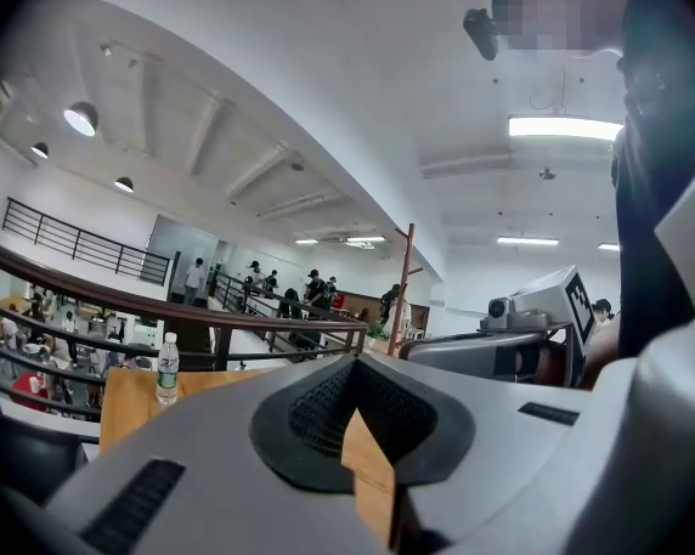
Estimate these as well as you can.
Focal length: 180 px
What's the range from the camera to the surface at 309,228?

5.49 meters

How far is the surface at 208,270 from me, looking through this camera?

4.69 meters

In this picture, how far from the camera is the surface at 303,221?

5.20 meters

please estimate depth for the surface at 421,330

4.22 meters

Which lies at a shorter distance from the camera: the surface at 468,182 or the surface at 436,305?

The surface at 468,182

does the surface at 192,322 sit further than 1.1 meters away from the lens
Answer yes or no.

No

Report the point-to-point distance between the surface at 309,228 and the surface at 468,182.

4.42 meters

How far is it from the surface at 208,270 over to the surface at 192,322?

5.29 meters

